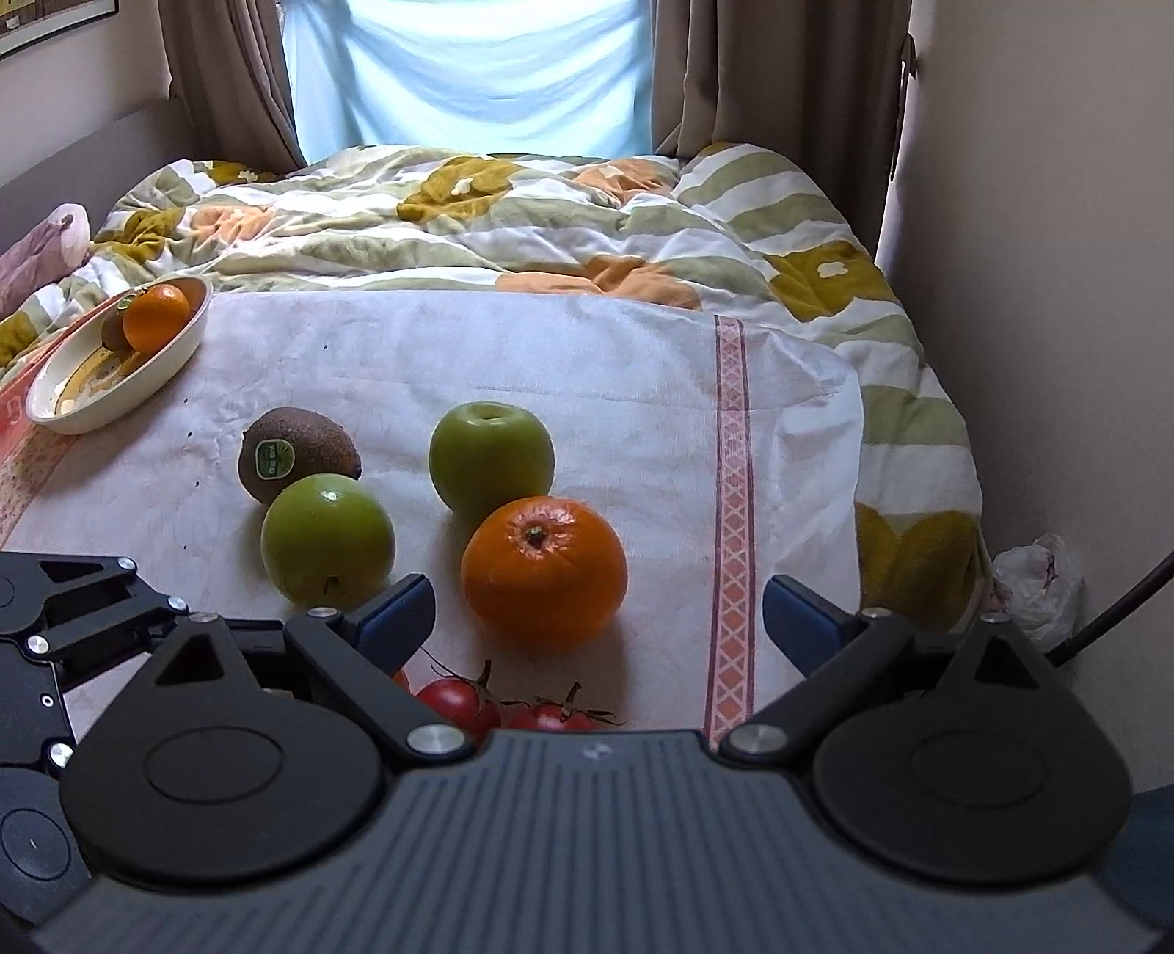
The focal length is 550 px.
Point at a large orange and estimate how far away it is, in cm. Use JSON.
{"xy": [544, 568], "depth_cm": 17.6}
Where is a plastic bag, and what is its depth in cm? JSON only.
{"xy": [1037, 581], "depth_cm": 48.8}
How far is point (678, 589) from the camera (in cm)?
21.8
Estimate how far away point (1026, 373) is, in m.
0.624
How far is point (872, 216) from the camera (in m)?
1.168
